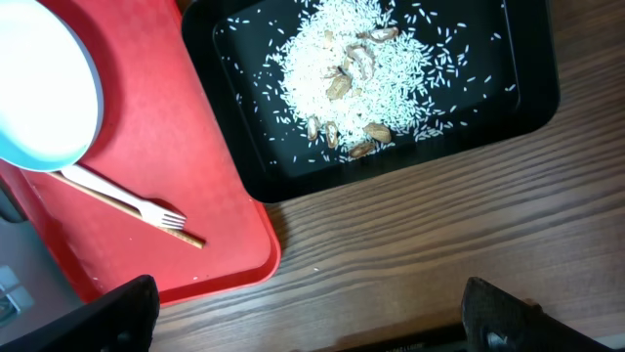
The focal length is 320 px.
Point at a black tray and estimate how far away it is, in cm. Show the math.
Position in the image: (392, 167)
Opposite edges: (210, 101), (559, 101)
Apparent span = 559 - 210 = 349 px
True span ≈ 28.9 cm
Distance from the camera = focal length · true span / apparent span = 320 · 28.9 / 349 = 26.5 cm
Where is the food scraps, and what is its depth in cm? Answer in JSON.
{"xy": [341, 67], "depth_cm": 28.7}
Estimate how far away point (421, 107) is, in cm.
28.9
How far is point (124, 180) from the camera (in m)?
0.367
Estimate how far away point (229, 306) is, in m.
0.403
